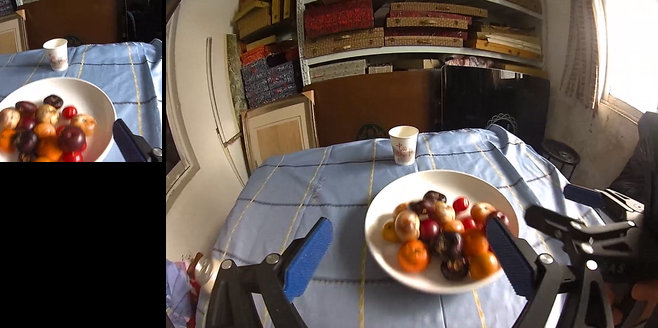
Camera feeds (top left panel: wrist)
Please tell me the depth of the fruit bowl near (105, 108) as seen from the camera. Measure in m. about 0.290 meters
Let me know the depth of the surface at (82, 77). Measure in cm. about 42.5 centimeters
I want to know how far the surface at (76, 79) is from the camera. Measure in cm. about 35.4 centimeters
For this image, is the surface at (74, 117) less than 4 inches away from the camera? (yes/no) no
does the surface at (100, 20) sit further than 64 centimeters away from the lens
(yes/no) yes
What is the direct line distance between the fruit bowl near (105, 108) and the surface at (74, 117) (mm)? about 66 millimeters
